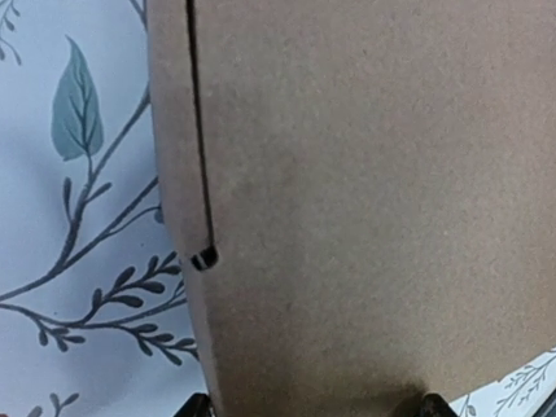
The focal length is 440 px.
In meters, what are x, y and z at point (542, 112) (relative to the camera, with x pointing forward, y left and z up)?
(0.092, -0.064, 0.023)

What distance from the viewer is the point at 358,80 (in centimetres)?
7.3

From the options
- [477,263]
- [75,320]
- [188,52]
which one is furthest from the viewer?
[75,320]

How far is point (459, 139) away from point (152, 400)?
0.11 meters

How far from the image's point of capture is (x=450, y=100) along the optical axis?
0.266ft

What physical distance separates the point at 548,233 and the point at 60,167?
0.13m

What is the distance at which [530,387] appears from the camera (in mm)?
175

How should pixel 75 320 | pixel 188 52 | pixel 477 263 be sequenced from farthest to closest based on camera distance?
pixel 75 320
pixel 477 263
pixel 188 52

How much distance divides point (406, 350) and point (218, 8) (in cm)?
7.4

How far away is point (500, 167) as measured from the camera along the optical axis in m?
0.09

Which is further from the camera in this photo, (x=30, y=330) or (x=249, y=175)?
(x=30, y=330)

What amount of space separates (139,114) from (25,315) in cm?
6.4

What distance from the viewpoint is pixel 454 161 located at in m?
0.08

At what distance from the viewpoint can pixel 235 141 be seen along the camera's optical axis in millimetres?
68

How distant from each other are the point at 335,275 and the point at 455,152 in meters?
0.04

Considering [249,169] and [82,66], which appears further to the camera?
[82,66]

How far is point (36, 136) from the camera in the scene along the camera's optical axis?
0.341 ft

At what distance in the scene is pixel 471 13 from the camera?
0.264 ft

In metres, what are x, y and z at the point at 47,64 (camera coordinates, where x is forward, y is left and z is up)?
(0.103, 0.062, 0.037)

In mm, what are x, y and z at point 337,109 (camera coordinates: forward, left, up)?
(73, -10, 17)

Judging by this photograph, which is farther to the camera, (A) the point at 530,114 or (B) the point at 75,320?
(B) the point at 75,320

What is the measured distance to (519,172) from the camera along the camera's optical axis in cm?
9.0

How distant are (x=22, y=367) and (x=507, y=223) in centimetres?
13.3
